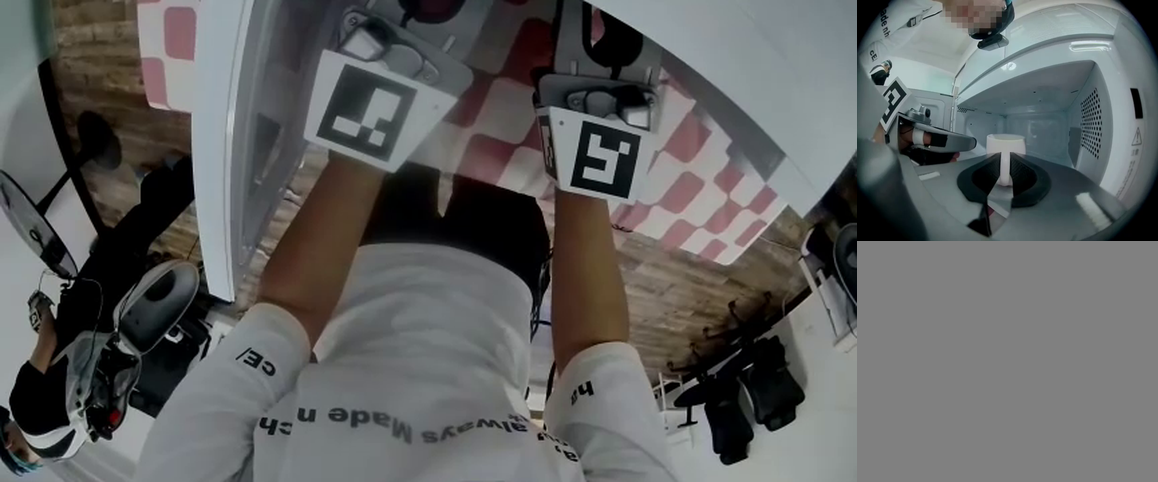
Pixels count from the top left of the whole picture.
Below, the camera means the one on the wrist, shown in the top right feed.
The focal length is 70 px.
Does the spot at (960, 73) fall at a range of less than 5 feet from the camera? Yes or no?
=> no
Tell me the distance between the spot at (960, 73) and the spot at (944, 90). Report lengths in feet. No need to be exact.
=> The spot at (960, 73) and the spot at (944, 90) sit about 3 feet from each other.
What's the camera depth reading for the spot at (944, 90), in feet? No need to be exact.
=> The camera depth at the spot at (944, 90) is 6 feet.
